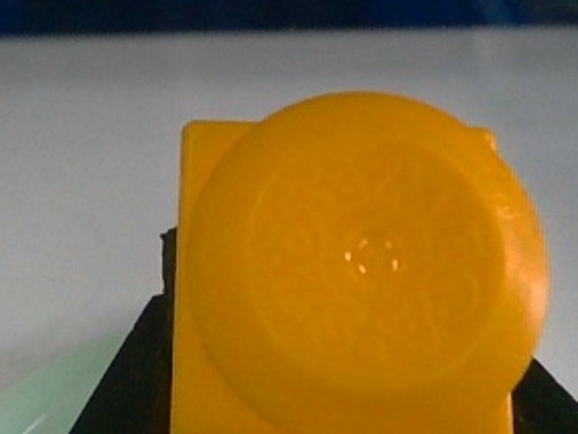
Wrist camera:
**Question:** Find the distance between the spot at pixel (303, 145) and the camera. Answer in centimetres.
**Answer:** 7.0 centimetres.

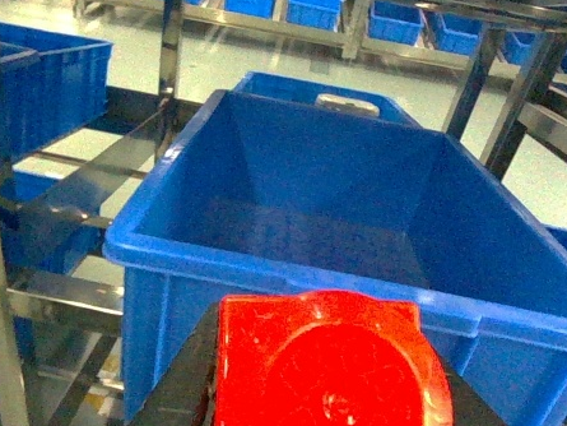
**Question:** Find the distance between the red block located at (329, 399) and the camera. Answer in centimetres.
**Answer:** 6.5 centimetres.

